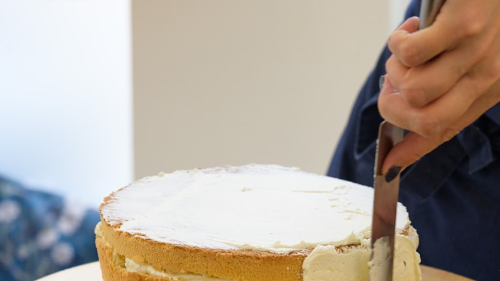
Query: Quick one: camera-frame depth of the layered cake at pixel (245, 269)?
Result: From where the picture was taken, the layered cake at pixel (245, 269) is about 86.7 cm away.
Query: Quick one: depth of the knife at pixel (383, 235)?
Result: From where the picture was taken, the knife at pixel (383, 235) is about 86.5 cm away.
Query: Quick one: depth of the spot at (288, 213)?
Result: From where the picture was taken, the spot at (288, 213) is about 94.7 cm away.
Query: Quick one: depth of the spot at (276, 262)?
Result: From where the picture was taken, the spot at (276, 262) is about 86.4 cm away.
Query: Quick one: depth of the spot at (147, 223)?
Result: From where the picture was taken, the spot at (147, 223) is about 92.2 cm away.
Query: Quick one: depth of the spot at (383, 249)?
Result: From where the picture was taken, the spot at (383, 249) is about 87.2 cm away.
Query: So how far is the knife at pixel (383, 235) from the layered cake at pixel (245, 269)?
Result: Between the knife at pixel (383, 235) and the layered cake at pixel (245, 269), the distance is 10.4 cm.
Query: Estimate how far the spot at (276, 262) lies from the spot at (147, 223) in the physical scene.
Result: From the spot at (147, 223) to the spot at (276, 262) it is 12.0 cm.
